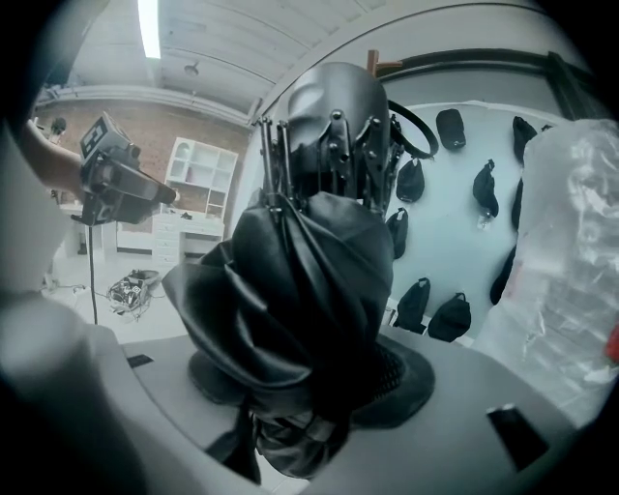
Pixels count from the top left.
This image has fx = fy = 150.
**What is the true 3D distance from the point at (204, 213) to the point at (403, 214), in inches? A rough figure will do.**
~106 inches.

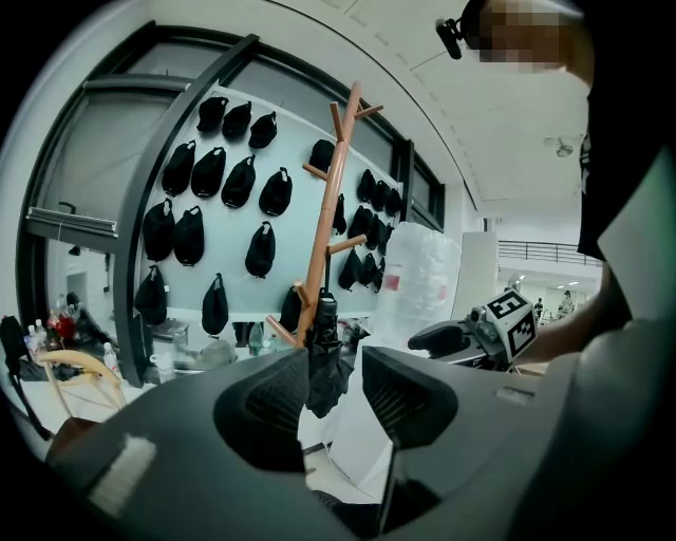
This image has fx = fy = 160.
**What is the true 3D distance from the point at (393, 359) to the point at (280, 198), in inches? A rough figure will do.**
~33 inches.

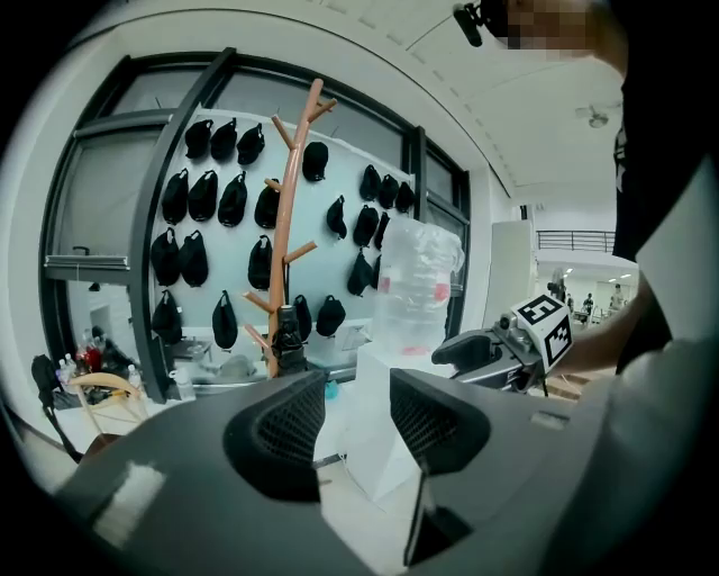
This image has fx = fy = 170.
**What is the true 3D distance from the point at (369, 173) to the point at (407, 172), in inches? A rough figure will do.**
~21 inches.

